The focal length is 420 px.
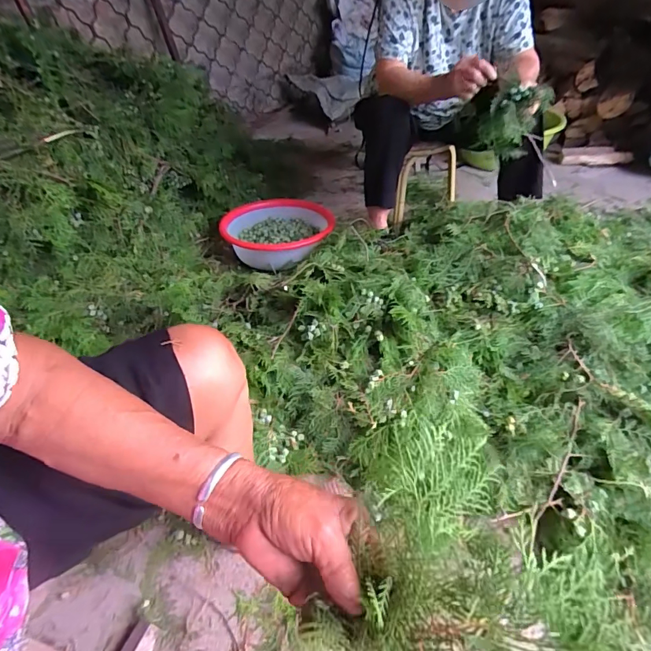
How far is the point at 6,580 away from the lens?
0.34m

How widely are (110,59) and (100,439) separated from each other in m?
1.58

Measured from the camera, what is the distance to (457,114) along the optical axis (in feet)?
4.08

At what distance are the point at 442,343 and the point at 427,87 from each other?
661 mm

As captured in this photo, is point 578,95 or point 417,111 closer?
point 417,111

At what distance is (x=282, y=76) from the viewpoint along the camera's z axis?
243.2 centimetres

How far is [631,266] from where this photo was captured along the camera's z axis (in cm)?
87.2

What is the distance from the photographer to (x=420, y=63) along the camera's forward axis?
3.790 feet

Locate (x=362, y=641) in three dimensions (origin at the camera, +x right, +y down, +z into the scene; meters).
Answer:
(0.022, 0.188, 0.251)

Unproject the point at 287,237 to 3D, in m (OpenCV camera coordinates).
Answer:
(-0.125, -0.286, 1.378)

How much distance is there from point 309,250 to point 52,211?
677 millimetres

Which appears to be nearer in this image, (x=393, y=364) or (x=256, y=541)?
(x=256, y=541)

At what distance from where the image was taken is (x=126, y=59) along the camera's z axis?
57.78 inches

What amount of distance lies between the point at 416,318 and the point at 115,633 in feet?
2.41

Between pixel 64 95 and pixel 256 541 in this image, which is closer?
pixel 256 541

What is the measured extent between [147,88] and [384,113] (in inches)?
32.54

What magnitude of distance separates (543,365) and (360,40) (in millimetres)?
2288

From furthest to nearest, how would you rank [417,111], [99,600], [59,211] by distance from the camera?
[417,111] → [59,211] → [99,600]

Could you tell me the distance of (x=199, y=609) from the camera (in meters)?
0.66

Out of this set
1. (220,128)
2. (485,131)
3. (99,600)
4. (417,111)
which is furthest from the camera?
(220,128)

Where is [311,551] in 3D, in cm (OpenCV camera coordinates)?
(-0.9, 15.1, 28.3)

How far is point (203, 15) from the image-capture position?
1.96m

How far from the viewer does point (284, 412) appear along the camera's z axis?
0.84m
